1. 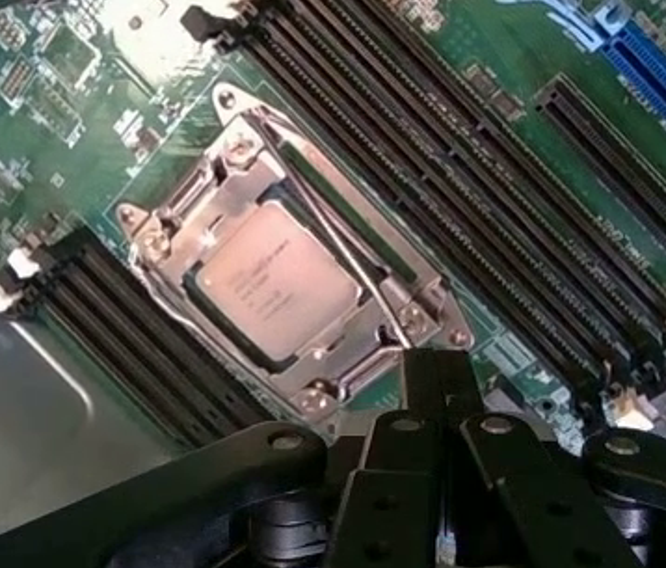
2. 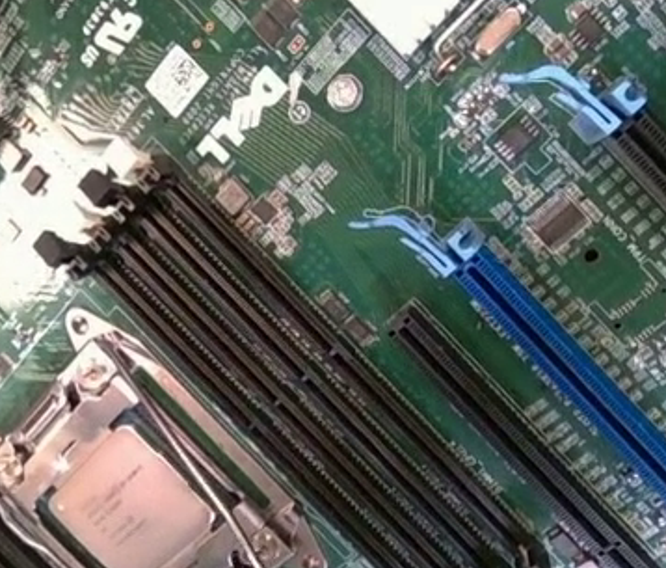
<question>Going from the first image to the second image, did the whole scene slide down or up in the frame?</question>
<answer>Down.</answer>
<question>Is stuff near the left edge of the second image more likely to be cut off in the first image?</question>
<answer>No.</answer>
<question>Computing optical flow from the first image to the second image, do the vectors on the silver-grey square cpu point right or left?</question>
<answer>Left.</answer>
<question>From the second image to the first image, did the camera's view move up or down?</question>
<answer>Down.</answer>
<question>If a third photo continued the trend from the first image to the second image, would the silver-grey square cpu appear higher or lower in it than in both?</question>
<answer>Lower.</answer>
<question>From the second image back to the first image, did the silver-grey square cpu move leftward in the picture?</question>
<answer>No.</answer>
